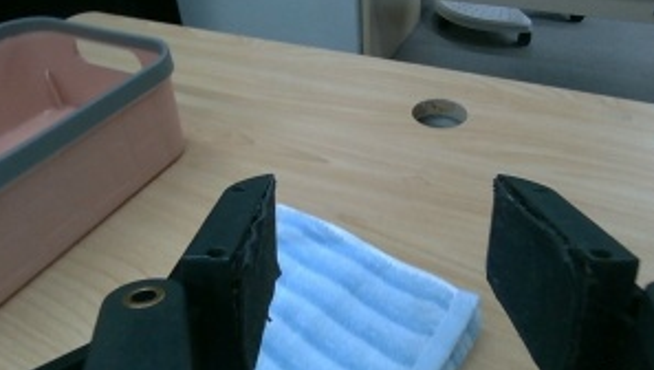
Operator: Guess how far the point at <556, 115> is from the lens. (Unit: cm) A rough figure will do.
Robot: 41 cm
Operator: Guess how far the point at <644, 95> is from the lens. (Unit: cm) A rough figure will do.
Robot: 146 cm
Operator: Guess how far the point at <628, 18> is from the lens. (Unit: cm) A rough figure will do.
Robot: 119 cm
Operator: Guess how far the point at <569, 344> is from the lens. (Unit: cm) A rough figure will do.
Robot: 7 cm
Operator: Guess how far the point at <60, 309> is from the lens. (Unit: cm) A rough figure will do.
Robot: 29 cm
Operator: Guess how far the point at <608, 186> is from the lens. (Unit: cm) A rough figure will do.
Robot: 34 cm
